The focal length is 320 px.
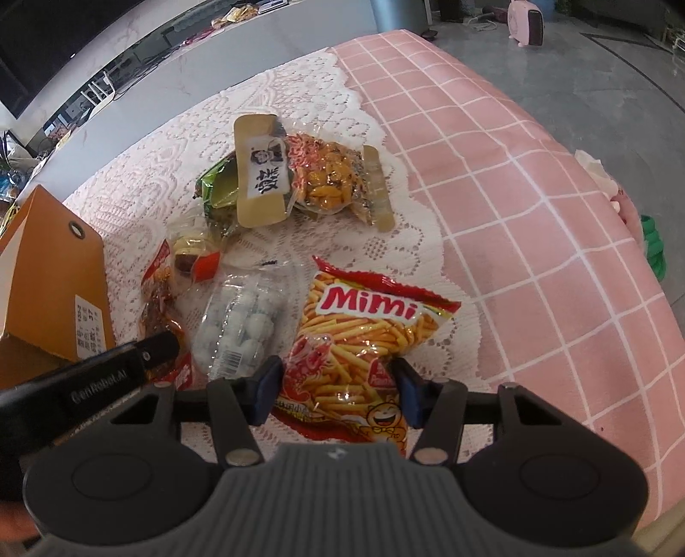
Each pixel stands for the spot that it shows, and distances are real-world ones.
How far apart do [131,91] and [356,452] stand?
181.6cm

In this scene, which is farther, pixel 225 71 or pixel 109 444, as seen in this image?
pixel 225 71

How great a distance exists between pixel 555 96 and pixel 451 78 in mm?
931

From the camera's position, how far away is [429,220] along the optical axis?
208 millimetres

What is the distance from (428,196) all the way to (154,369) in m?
0.213

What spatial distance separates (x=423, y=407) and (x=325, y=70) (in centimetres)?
40.9

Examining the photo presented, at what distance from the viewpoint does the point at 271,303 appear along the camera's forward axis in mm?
192

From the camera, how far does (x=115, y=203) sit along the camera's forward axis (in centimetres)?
34.6

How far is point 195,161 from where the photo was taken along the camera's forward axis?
0.321m

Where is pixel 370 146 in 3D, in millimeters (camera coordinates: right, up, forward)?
(27, 118, 248)

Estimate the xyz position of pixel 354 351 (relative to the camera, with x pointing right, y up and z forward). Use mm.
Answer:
(6, -23, 115)

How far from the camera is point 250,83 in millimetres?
388

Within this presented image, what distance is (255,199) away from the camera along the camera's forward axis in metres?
0.186

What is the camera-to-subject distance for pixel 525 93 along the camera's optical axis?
2.667ft

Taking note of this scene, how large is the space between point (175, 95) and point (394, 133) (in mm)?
1576

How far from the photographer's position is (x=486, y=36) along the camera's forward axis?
105.4 cm

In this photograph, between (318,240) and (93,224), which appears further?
(93,224)

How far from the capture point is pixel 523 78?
85.4cm

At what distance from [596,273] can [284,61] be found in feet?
5.355

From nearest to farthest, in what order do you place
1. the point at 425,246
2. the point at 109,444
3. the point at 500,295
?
the point at 109,444 → the point at 500,295 → the point at 425,246

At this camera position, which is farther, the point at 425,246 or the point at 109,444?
the point at 425,246

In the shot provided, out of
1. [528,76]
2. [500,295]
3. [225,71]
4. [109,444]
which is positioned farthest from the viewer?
[225,71]

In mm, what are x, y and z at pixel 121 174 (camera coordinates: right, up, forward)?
(-329, 174, 386)
